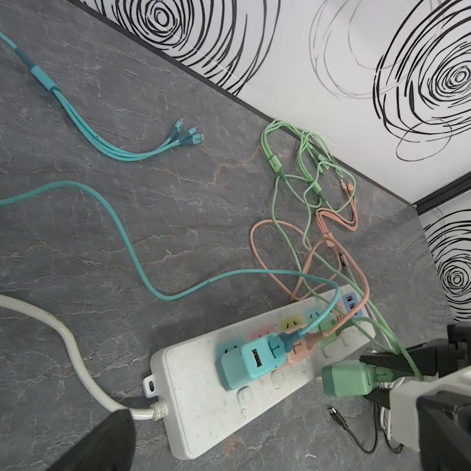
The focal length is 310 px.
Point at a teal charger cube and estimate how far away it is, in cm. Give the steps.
Location: (257, 356)
Opposite edges: (220, 375), (283, 345)
Size in the image = sqrt((283 - 220)^2 + (375 - 345)^2) = 70 px
True size ≈ 5.5 cm
Depth = focal length * true size / size in the image = 310 * 5.5 / 70 = 24.4 cm
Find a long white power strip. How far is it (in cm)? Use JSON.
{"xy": [208, 412], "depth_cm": 24.3}
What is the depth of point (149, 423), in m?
0.241
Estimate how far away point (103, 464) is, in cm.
7.8
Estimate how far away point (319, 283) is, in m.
0.444
